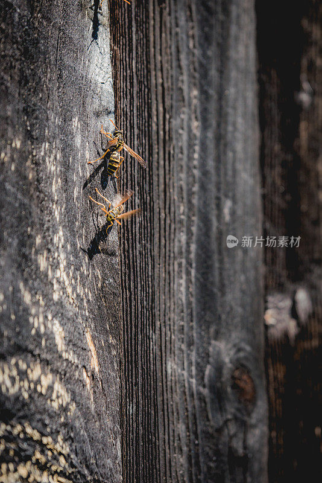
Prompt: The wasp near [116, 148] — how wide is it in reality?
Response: It measures about 1.3 centimeters.

